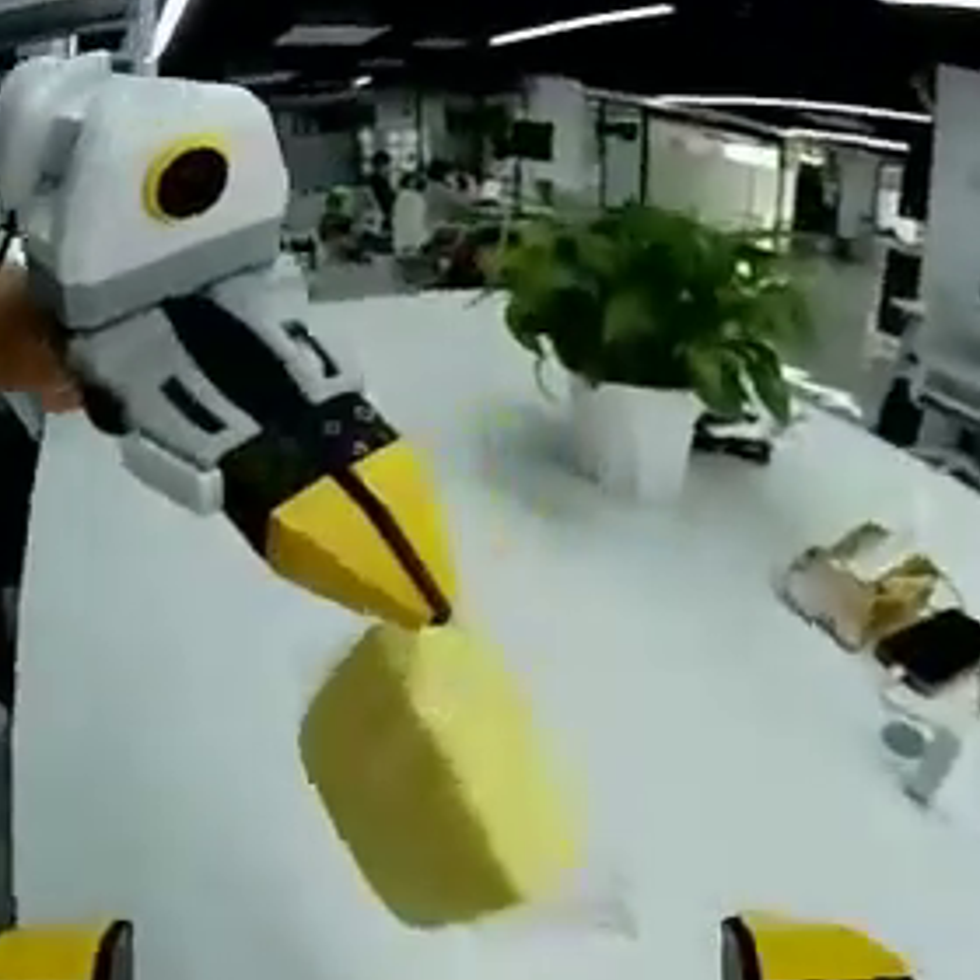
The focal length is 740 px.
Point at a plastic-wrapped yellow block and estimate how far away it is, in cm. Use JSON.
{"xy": [425, 757], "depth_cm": 19.2}
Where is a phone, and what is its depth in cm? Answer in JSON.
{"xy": [946, 642], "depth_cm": 54.1}
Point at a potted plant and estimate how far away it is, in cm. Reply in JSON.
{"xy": [673, 316], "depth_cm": 66.3}
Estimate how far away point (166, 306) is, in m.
0.204
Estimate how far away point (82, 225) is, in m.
0.162
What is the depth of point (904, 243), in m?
3.998
